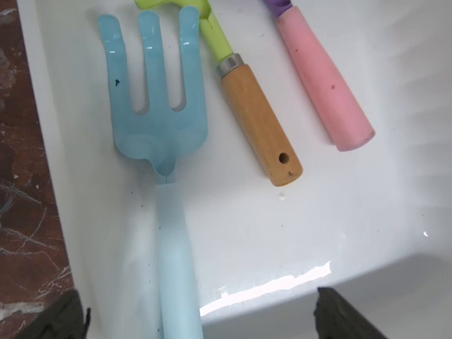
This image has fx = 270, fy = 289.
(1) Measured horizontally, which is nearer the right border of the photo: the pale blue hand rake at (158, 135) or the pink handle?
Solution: The pink handle
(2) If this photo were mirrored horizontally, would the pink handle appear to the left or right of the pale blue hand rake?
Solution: Left
